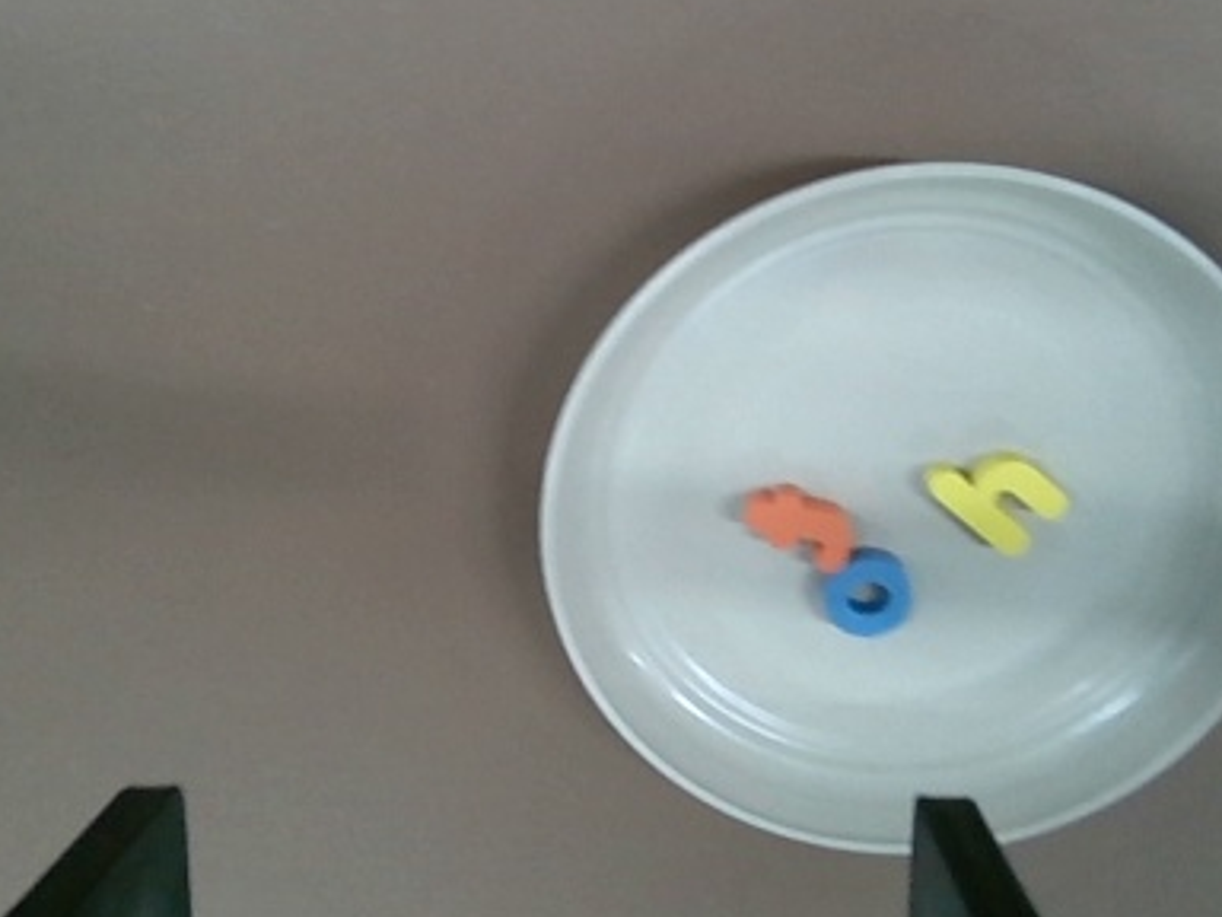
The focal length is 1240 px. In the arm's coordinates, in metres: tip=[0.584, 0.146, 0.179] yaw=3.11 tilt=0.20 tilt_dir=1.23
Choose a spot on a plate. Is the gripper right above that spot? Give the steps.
Plate: at (876, 329)
Where the gripper would land: (631, 410)
Offset right in the image ≈ 0.064 m
Offset up in the image ≈ 0.021 m
Image right, in the arm's axes = (cos(yaw), sin(yaw)) = (cos(3.11), sin(3.11)) = (-1.000, 0.032)
Image up, in the arm's axes = (-sin(yaw), cos(yaw)) = (-0.032, -1.000)
Move = offset right × image right + offset up × image up = 0.064 × (-1.000, 0.032) + 0.021 × (-0.032, -1.000) = (-0.065, -0.019) m
Target = tip + move = (0.584, 0.146) + (-0.065, -0.019) = (0.519, 0.127) m
Length of the move = √((-0.065)² + (-0.019)²) = 0.068 m
Lined up (within 0.02 m)? 0.068 ≥ 0.02, so no
